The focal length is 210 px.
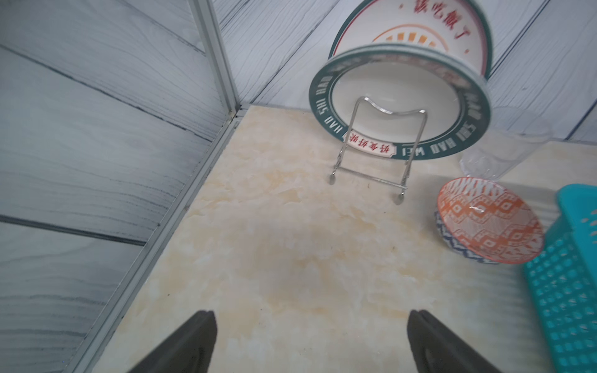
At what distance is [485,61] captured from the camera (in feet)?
0.757

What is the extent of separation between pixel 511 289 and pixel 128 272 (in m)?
0.528

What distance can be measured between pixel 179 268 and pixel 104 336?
11.7cm

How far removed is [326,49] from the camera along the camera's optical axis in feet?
1.333

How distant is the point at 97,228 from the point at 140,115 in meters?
0.157

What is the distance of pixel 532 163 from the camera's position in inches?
15.02

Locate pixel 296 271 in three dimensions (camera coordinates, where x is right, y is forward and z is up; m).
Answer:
(-0.012, 0.272, -0.091)

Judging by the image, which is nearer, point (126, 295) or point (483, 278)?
point (483, 278)

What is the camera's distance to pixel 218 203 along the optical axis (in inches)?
13.05

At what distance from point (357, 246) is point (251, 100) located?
0.420 metres

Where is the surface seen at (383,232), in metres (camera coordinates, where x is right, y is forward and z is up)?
(0.113, 0.303, -0.048)

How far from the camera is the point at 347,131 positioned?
292 millimetres

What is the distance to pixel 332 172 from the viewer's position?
337mm

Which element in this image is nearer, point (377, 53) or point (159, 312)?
point (377, 53)

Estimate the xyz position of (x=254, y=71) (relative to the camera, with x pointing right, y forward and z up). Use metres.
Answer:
(-0.113, 0.464, 0.263)

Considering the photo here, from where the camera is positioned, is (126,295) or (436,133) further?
(126,295)

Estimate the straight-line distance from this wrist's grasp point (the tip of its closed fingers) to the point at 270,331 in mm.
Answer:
172

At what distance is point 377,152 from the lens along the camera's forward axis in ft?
1.112

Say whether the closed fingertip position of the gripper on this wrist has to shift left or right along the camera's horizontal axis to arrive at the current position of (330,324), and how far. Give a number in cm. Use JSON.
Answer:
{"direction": "right", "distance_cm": 2.8}

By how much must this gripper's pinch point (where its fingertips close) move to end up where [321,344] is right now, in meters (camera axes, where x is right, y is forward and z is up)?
(0.017, 0.134, -0.101)

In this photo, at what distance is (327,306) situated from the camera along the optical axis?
0.819 ft

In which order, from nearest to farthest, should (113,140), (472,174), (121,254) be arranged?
(113,140) → (121,254) → (472,174)

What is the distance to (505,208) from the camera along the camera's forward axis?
0.923 ft

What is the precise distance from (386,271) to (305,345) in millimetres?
129

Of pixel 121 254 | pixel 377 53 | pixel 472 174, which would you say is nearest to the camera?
pixel 377 53

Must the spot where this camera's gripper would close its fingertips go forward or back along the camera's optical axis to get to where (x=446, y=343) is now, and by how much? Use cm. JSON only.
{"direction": "back", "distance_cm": 2.6}
